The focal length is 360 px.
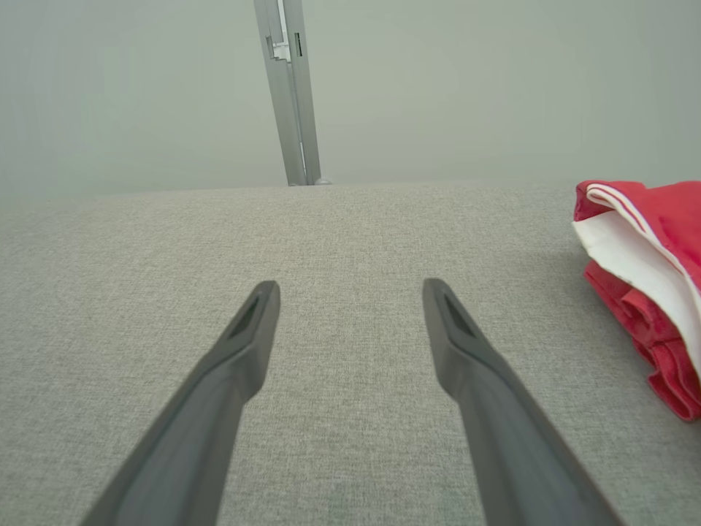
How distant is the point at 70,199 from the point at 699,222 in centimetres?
63.4

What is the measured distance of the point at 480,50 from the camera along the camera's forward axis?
59.4 centimetres

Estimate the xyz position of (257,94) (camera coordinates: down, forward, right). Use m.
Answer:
(-0.310, 0.651, -0.171)

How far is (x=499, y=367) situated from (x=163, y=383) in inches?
7.71

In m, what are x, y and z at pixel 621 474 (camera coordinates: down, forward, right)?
(0.095, 0.161, 0.122)

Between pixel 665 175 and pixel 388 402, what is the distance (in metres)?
0.81

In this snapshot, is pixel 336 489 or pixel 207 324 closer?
pixel 336 489

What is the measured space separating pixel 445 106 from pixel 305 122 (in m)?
0.26

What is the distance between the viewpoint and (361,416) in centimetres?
18.6

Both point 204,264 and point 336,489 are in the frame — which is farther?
point 204,264

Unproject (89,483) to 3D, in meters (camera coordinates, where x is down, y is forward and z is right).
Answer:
(0.107, 0.166, -0.126)

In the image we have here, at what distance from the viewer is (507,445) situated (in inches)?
2.51

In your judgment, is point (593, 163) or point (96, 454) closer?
point (96, 454)

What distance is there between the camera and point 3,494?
16.2 cm

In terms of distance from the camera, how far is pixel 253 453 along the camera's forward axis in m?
0.17

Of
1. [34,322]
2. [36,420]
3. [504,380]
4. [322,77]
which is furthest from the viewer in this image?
[322,77]

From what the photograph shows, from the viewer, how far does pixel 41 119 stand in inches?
27.45

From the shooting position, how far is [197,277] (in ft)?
0.91

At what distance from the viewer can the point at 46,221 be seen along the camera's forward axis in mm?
393

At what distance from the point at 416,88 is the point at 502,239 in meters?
0.44

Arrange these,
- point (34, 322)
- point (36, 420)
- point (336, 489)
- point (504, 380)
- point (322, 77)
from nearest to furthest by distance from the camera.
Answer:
point (504, 380) < point (336, 489) < point (36, 420) < point (34, 322) < point (322, 77)

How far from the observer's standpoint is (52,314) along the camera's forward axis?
0.26m
